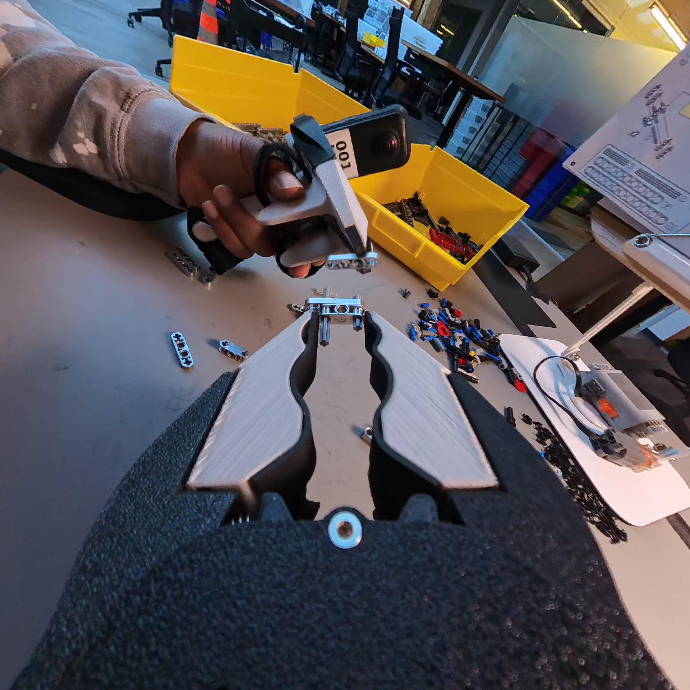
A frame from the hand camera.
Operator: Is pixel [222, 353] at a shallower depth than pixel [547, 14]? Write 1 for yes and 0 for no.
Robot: 1
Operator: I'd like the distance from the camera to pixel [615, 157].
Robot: 10.7in.
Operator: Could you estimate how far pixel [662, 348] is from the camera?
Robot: 111.5in.
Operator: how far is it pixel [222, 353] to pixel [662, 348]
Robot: 162.5in.
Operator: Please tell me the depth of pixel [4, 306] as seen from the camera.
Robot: 7.1in.
